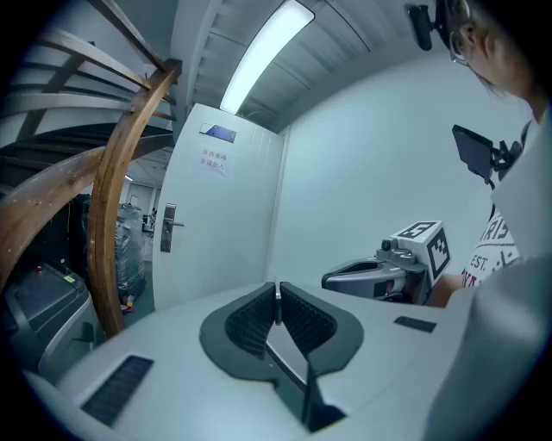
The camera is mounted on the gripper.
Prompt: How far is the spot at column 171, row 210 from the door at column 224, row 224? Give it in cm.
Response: 41.2 cm

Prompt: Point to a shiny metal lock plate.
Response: column 168, row 227

